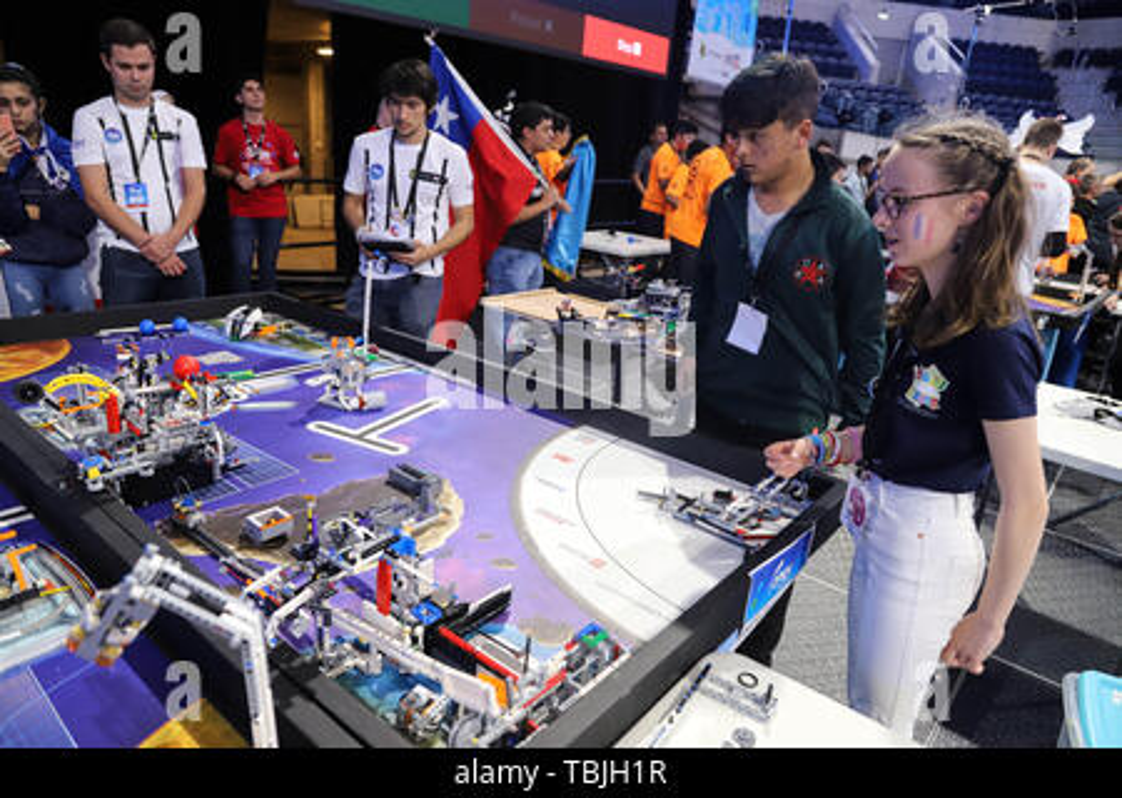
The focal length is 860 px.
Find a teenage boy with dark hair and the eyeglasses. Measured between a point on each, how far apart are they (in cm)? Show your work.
Teenage boy with dark hair: pixel (781, 285), depth ≈ 160.6 cm
Eyeglasses: pixel (906, 200), depth ≈ 116.9 cm
Offset in the image plane ≈ 8.1 cm
Depth offset = 160.6 − 116.9 = 43.7 cm
Total distance = √(offset in the image plane² + depth offset²) = √(8.1² + 43.7²) = 44.4 cm
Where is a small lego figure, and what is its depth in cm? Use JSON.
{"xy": [350, 377], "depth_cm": 178.8}
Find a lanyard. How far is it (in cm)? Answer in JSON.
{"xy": [412, 190], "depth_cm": 247.9}
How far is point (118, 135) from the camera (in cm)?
234.6
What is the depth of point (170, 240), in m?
2.46
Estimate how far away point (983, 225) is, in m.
1.12
